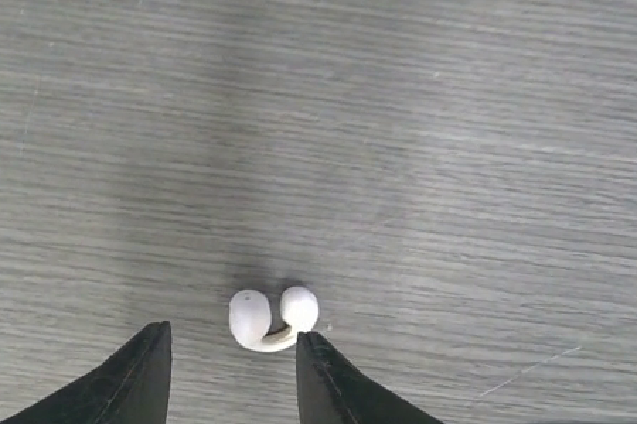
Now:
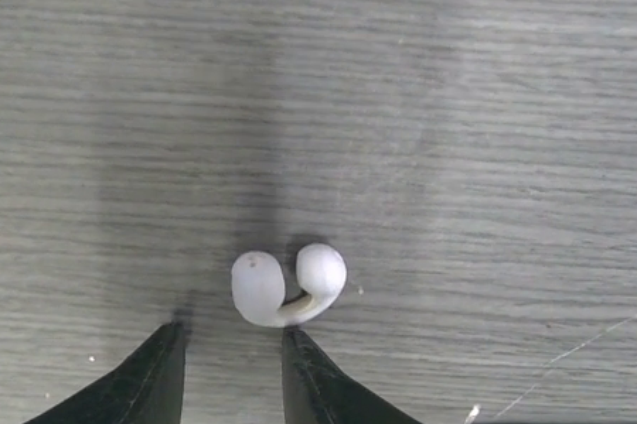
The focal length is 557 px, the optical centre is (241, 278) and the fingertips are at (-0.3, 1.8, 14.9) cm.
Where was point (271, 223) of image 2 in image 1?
[262, 269]
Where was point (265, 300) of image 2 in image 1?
[254, 329]
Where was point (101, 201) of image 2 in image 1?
[131, 242]
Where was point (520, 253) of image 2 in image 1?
[454, 305]
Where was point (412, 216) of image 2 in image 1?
[371, 271]
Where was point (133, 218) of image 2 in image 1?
[155, 257]
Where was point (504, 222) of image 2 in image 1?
[441, 280]
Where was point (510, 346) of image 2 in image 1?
[447, 381]
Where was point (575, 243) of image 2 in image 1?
[495, 300]
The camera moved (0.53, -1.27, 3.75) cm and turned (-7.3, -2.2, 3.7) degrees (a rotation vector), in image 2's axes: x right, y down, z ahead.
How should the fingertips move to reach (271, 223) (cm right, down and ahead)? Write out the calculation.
Same point in image 1: (262, 269)
Lens distortion: small
Corrected for the turn = (262, 269) rotated by (7.3, 2.2, -3.7) degrees = (281, 195)
Shift in y = 195 - 223 = -28 px
Pixels from centre = 195 - 278 = -83 px
Depth = (focal length * move down - pixels from centre * move ahead) / shift = (557 * (-1.27) - (-83) * 3.75) / (-28) = (-707.39 - (-311.25)) / (-28) = -396.14 / (-28) = 14.1 cm
Right of the camera = (x - centre x) * depth / focal length = (271 - 241) * 14.1 / 557 = 0.8 cm
Down from the camera = (y - centre y) * depth / focal length = (223 - 278) * 14.1 / 557 = -1.4 cm
Offset = (right, down, depth) - fingertips = (0.8, -1.4, 14.1) - (-0.3, 1.8, 14.9) = (1.1, -3.2, -0.8) cm
Is that point where the fingertips would close? no
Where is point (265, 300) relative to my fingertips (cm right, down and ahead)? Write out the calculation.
Same point in image 1: (254, 329)
Lens distortion: small
Corrected for the turn = (254, 329) rotated by (7.3, 2.2, -3.7) degrees = (276, 256)
Shift in y = 256 - 300 = -44 px
Pixels from centre = 256 - 278 = -22 px
Depth = (focal length * move down - pixels from centre * move ahead) / shift = (557 * (-1.27) - (-22) * 3.75) / (-44) = (-707.39 - (-82.5)) / (-44) = -624.89 / (-44) = 14.2 cm
Right of the camera = (x - centre x) * depth / focal length = (265 - 241) * 14.2 / 557 = 0.6 cm
Down from the camera = (y - centre y) * depth / focal length = (300 - 278) * 14.2 / 557 = 0.6 cm
Offset = (right, down, depth) - fingertips = (0.6, 0.6, 14.2) - (-0.3, 1.8, 14.9) = (0.9, -1.2, -0.7) cm
Is that point where the fingertips would close? maybe
